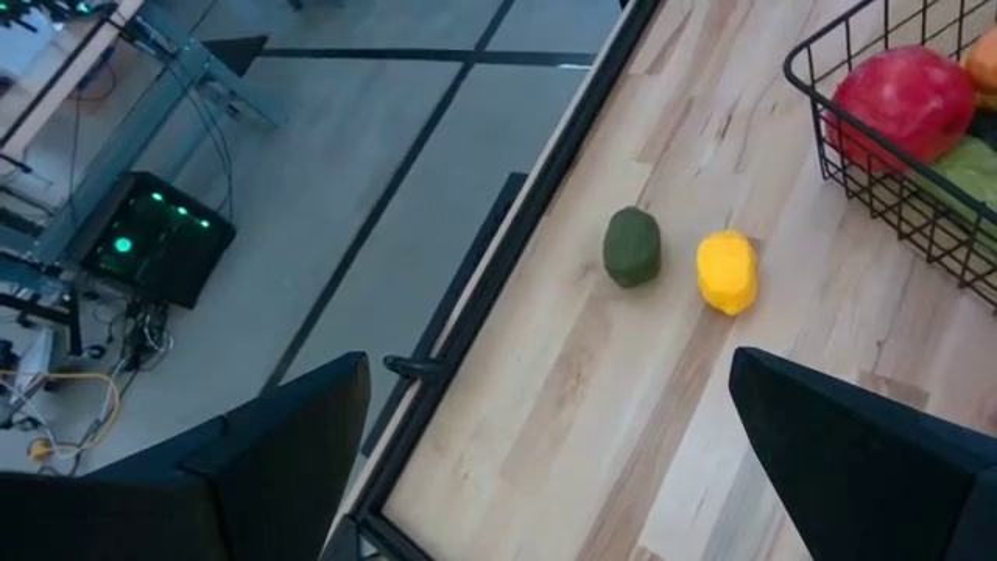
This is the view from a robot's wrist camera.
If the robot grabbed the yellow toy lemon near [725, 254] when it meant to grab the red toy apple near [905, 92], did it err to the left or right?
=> Left
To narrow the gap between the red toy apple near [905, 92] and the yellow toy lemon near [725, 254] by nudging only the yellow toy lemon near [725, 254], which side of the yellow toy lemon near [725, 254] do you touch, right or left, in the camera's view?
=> Left
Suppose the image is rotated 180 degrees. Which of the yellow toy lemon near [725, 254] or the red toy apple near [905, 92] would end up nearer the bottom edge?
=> The red toy apple
